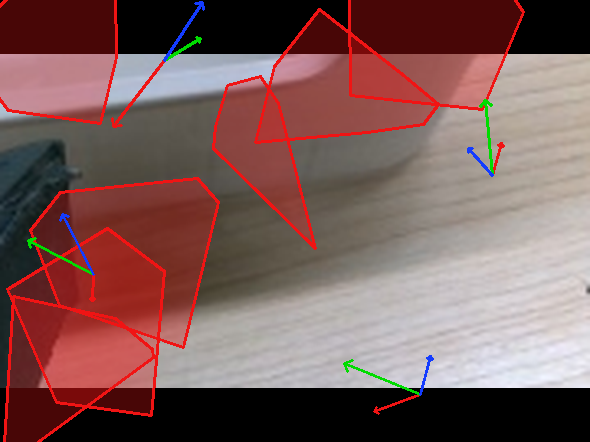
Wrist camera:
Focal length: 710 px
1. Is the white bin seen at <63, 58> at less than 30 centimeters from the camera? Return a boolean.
true
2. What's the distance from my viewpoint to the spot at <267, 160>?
16.5 centimeters
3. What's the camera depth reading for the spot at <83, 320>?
15.9 centimeters
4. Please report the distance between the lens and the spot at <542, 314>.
17.3 centimeters
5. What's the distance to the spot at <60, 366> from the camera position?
15.3 centimeters
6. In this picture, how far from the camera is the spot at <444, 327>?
16.9 centimeters
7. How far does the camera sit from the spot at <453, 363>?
16.4 centimeters
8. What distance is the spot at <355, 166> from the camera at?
18.0 centimeters
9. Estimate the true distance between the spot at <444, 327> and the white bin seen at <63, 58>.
12.7 centimeters
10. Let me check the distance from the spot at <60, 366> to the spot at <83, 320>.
1.1 centimeters
